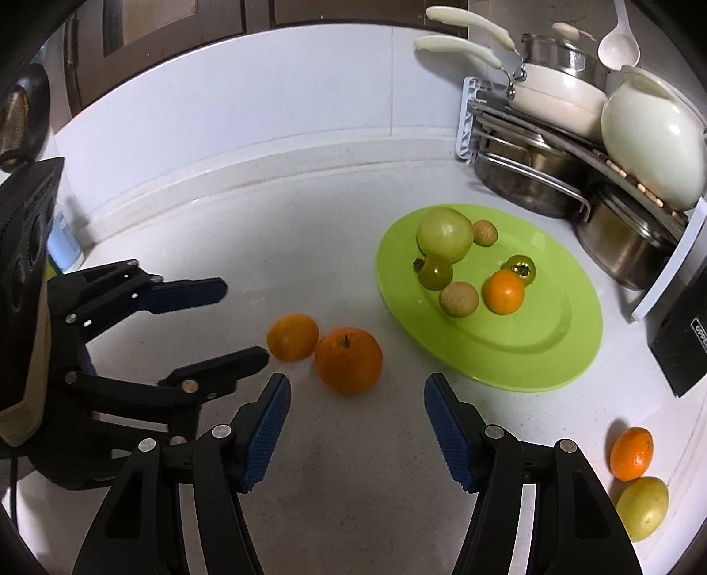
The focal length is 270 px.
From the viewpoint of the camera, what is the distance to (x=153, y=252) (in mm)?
282

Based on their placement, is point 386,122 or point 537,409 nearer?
point 537,409

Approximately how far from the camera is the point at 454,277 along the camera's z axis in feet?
0.74

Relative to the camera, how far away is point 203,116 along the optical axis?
0.28 metres

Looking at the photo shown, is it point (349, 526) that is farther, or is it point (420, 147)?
point (420, 147)

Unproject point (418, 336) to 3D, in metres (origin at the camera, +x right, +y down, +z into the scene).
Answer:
(0.039, 0.021, 0.172)

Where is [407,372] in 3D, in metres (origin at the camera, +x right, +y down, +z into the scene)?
(0.033, 0.045, 0.176)

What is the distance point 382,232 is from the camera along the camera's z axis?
0.908ft

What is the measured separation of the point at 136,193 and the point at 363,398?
475mm

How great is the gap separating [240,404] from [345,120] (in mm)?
405

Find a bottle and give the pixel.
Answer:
[66, 239]

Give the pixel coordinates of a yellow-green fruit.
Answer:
(643, 507)

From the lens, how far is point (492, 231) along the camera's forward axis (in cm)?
24.0

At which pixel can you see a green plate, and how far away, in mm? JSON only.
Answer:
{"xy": [553, 345], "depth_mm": 170}

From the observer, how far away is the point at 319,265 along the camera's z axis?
246 millimetres

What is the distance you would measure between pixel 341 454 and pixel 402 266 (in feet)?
0.49

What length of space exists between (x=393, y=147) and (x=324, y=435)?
1.385 feet

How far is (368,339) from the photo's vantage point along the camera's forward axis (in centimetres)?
15.9

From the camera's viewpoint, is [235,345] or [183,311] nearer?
[235,345]

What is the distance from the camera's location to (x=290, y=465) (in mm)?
136
